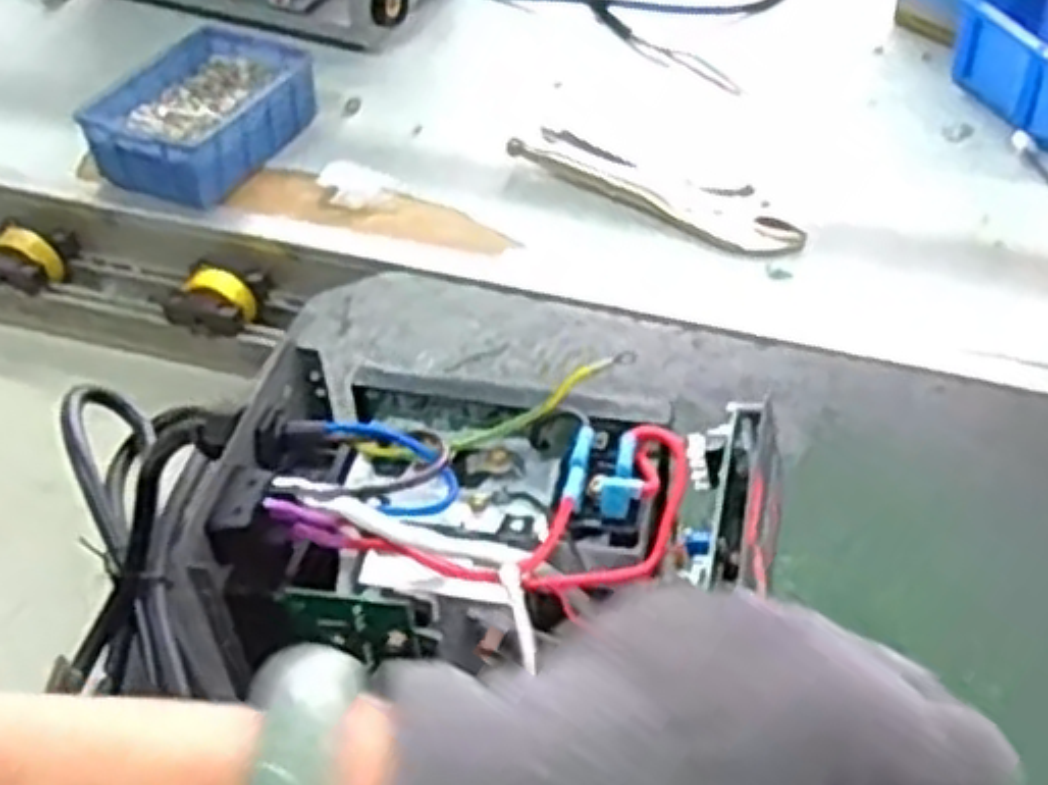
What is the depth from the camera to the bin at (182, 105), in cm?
87.7
